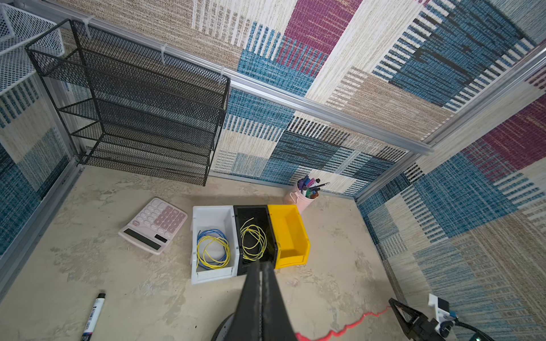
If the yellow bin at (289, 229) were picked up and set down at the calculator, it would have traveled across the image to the left.
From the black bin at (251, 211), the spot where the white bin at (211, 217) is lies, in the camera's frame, 0.12 metres left, 0.01 metres down and 0.04 metres back.
